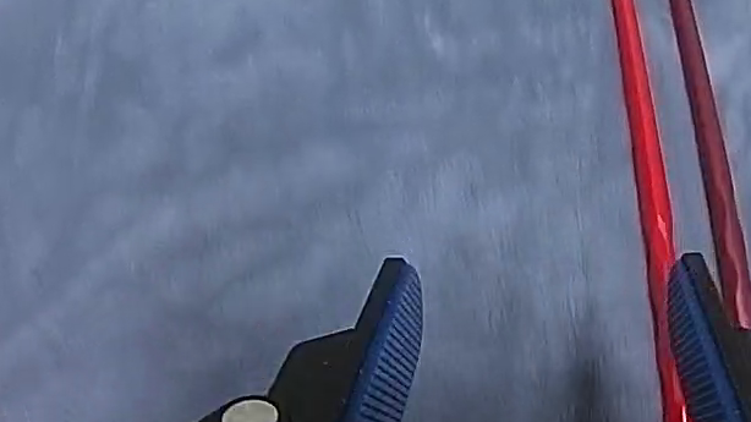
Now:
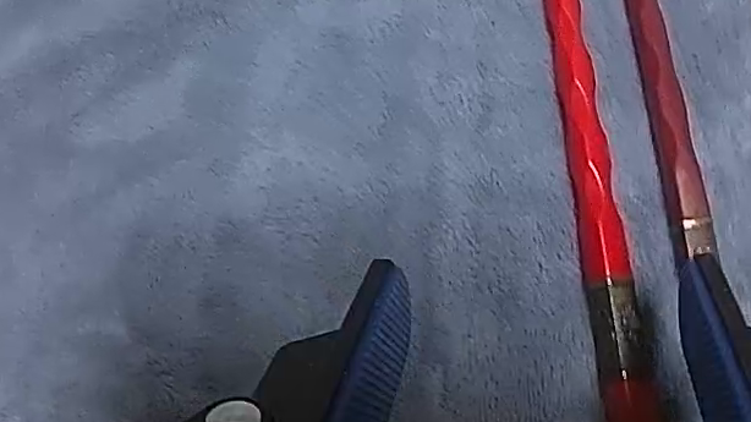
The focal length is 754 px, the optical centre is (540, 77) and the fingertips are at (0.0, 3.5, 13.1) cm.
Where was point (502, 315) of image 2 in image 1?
out of view
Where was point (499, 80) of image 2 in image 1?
[601, 284]
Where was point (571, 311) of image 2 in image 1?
out of view
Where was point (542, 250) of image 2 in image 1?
out of view
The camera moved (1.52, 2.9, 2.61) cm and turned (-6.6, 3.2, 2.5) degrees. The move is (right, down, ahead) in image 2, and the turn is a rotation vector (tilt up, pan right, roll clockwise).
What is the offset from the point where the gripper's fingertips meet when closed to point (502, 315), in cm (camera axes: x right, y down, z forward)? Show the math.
Match in image 1: out of view, so can't triangulate
Depth ≈ 13.9 cm
Right of the camera = (x − centre x) × depth / focal length = (502 − 540) × 13.9 / 754 = -0.7 cm
Down from the camera = (y − centre y) × depth / focal length = (315 − 77) × 13.9 / 754 = 4.4 cm
From the fingertips = (right, down, depth) − fingertips = (-0.7, 4.4, 13.9) − (0.0, 3.5, 13.1) = (-0.7, 0.9, 0.8) cm
Between the fingers? maybe
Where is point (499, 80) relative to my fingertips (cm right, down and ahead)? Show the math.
Match in image 1: (601, 284)
Lens distortion: small
Corrected for the turn = (601, 284) rotated by (6.6, -3.2, -2.5) degrees = (565, 191)
Parallax in y = 191 − 80 = 111 px
Pixels from centre = 191 − 77 = 114 px
Depth = (focal length × move down − pixels from centre × move ahead) / parallax = (754 × 2.9 − 114 × 2.61) / 111 = (2186.6 − 297.54) / 111 = 1889.06 / 111 = 17.0 cm
Right of the camera = (x − centre x) × depth / focal length = (499 − 540) × 17.0 / 754 = -0.9 cm
Down from the camera = (y − centre y) × depth / focal length = (80 − 77) × 17.0 / 754 = 0.1 cm
From the fingertips = (right, down, depth) − fingertips = (-0.9, 0.1, 17.0) − (0.0, 3.5, 13.1) = (-0.9, -3.4, 3.9) cm
Between the fingers? no
